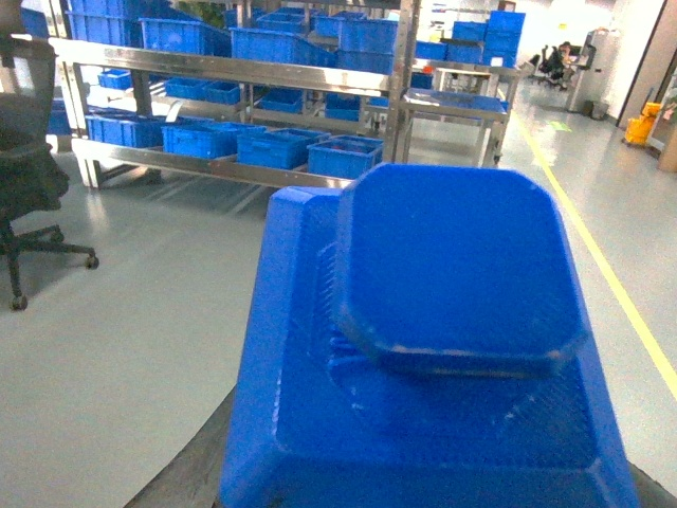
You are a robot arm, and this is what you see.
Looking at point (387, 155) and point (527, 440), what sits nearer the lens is point (527, 440).
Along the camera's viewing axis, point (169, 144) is 2.4 m out.
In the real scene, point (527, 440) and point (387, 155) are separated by 2.3 m, point to point.
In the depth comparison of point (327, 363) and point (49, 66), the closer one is point (327, 363).
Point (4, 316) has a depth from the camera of 1.6 m.
